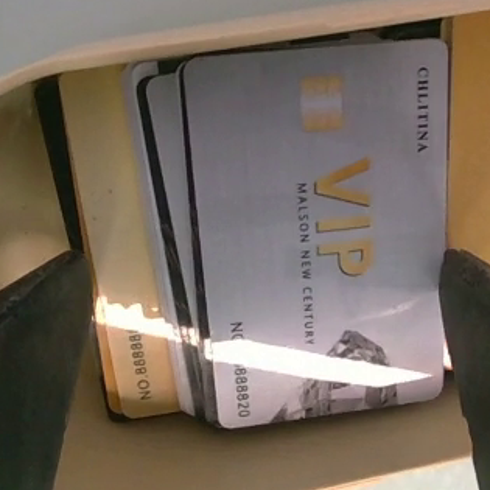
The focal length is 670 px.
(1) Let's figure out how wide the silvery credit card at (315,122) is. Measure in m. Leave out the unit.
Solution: 0.055
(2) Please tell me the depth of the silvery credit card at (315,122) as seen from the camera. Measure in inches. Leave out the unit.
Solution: 5.4
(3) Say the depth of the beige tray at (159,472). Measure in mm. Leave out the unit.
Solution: 153
